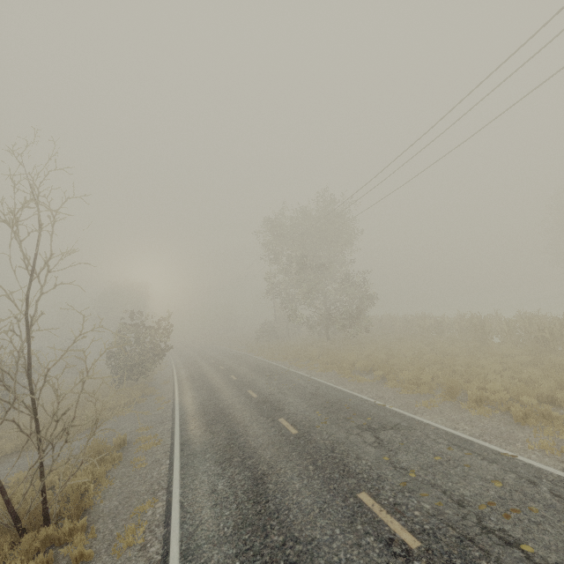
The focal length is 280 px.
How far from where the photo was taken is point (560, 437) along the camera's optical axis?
22.7 feet

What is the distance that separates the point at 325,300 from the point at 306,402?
48.6 ft

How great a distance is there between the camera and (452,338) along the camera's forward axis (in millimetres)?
18938

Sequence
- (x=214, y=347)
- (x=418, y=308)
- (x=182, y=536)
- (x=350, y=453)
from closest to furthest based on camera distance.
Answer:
(x=182, y=536) → (x=350, y=453) → (x=214, y=347) → (x=418, y=308)

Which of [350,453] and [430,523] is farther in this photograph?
[350,453]

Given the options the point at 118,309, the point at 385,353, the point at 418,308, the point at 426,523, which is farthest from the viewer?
the point at 418,308

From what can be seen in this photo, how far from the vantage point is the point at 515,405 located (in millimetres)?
8352

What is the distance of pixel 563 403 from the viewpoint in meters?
8.73

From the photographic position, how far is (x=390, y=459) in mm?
6805

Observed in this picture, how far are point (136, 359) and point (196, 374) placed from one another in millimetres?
4610

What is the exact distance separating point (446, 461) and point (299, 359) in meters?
17.0

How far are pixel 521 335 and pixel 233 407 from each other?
53.5 feet

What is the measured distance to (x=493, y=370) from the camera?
38.3 feet

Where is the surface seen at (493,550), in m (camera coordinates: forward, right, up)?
(4.14, 3.10, -3.94)

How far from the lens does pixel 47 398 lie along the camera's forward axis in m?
23.5

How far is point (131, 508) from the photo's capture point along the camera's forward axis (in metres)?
7.08

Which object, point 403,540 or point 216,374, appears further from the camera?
point 216,374

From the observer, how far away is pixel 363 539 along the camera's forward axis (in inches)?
185

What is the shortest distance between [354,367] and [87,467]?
523 inches

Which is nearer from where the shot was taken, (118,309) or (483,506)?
(483,506)

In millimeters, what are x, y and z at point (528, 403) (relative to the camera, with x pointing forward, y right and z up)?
(8516, 7438, -3659)

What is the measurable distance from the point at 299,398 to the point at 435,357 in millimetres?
7900
